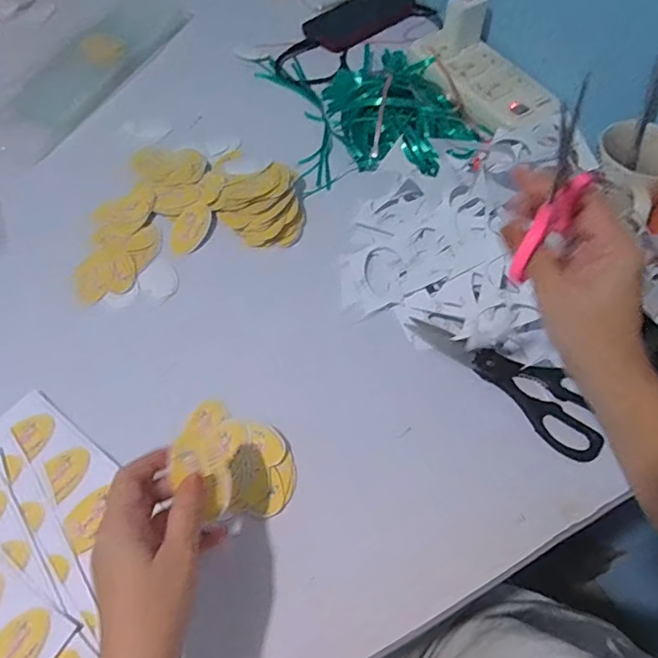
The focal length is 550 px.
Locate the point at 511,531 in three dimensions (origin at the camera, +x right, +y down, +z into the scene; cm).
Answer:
(14.5, 16.1, 43.7)

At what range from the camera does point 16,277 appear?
570 millimetres

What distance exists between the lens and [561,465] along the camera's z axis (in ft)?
1.49

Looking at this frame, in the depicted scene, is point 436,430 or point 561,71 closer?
point 436,430

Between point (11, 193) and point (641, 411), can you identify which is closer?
point (641, 411)

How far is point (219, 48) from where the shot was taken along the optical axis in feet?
2.61

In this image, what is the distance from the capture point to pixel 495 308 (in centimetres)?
50.1

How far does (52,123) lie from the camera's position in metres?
0.72

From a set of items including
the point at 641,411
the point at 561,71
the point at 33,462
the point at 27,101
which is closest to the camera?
the point at 641,411

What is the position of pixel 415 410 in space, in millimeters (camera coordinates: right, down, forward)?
(75, 71, 478)

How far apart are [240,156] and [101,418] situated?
1.181 ft

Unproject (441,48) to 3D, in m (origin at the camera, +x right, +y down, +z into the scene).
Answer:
(0.151, -0.376, 0.736)

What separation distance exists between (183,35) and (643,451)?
0.81m

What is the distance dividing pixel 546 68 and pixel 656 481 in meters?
0.55

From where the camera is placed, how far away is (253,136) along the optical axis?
2.281 ft

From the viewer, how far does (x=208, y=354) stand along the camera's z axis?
527 mm

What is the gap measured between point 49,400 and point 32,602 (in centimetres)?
16.9

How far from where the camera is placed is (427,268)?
540 millimetres

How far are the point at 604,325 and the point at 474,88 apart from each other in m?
0.45

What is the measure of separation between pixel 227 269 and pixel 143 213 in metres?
0.13

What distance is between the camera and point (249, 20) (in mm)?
835

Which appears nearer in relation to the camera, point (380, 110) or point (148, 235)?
point (148, 235)

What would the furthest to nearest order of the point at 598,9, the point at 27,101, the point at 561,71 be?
the point at 27,101, the point at 561,71, the point at 598,9
